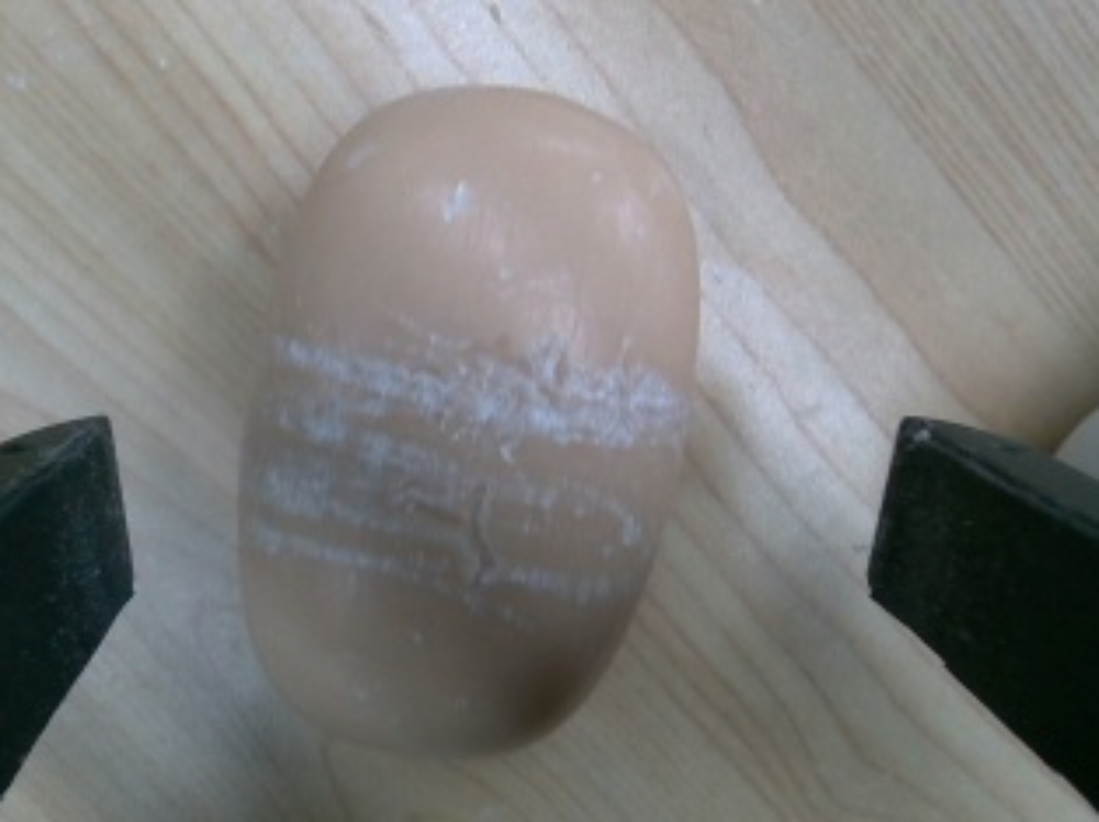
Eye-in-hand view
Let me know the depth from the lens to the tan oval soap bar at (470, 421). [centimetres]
~7.7 cm

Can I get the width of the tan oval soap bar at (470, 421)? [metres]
~0.048 m

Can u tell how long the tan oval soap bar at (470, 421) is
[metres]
~0.074 m

